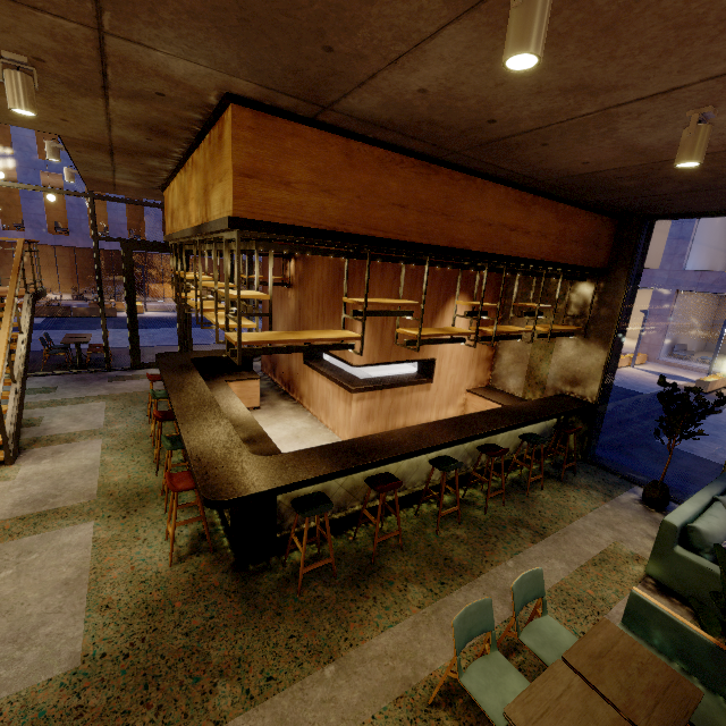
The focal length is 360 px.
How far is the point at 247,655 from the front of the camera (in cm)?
320

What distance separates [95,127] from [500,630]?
6.71 m

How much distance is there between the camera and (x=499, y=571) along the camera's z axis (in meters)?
4.34

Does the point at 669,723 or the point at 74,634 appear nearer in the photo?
the point at 669,723

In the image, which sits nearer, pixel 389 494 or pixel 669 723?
pixel 669 723

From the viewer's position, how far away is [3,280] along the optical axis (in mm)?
25891

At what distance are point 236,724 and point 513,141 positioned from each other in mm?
5322

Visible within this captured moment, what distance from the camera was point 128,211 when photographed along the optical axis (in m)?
28.7

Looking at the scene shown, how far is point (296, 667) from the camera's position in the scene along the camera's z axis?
10.3 feet

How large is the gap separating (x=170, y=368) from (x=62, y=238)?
2180cm

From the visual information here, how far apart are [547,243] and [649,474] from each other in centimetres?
580

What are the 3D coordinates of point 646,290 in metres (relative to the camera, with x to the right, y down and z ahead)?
(20.99, -5.34, 26.92)

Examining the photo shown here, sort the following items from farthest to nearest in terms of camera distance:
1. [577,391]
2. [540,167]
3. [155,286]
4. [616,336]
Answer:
[155,286] → [577,391] → [616,336] → [540,167]

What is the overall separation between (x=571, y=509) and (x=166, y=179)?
28.5ft

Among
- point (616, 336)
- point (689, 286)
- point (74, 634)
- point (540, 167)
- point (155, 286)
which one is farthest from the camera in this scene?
point (155, 286)

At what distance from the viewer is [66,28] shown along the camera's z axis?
2.16 metres

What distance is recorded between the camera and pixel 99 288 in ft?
31.7

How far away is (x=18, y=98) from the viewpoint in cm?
255

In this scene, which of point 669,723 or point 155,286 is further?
point 155,286

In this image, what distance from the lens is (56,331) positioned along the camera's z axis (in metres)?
16.1

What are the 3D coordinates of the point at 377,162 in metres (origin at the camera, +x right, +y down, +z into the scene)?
(0.14, -2.03, 3.69)

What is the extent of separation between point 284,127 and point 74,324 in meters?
19.9

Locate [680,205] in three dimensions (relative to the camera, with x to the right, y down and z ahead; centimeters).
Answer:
(460, -228, 527)
